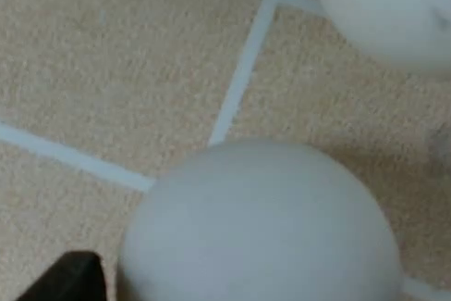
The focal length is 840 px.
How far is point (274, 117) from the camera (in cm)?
14.0
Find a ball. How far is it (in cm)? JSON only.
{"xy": [262, 272], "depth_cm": 9.8}
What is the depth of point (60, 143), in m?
0.139
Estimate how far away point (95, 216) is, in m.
0.137
